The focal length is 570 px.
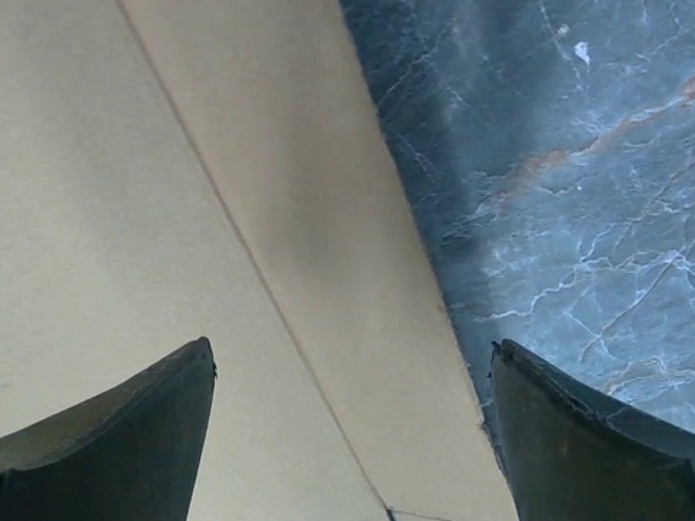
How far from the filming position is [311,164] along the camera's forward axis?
0.538 ft

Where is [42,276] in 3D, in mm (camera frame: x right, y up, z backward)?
(-101, -5, -187)

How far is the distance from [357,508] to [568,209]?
14.9 cm

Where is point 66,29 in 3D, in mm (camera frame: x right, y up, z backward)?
(-73, 60, -151)

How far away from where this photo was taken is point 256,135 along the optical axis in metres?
0.161

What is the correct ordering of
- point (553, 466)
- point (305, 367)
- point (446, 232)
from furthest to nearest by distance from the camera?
point (305, 367) → point (446, 232) → point (553, 466)

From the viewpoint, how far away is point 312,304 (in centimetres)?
18.6

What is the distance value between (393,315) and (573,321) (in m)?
0.059

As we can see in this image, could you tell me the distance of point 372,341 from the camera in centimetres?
19.2

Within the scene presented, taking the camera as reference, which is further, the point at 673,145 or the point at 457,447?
the point at 457,447

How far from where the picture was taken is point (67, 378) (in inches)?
8.17

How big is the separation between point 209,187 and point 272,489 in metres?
0.131

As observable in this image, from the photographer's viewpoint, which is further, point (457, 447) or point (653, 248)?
point (457, 447)

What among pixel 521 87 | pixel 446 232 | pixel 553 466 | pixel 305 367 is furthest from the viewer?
pixel 305 367

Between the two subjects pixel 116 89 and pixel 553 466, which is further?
pixel 116 89

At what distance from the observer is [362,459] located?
0.717ft

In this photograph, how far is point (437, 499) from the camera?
0.745 feet

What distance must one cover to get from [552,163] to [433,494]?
14.1cm

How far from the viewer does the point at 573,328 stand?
185 millimetres

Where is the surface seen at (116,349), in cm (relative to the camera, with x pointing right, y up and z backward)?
(-8.2, -3.1, -20.0)

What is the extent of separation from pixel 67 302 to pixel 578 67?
0.173 metres

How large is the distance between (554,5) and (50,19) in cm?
12.8

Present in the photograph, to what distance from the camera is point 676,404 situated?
19.7cm
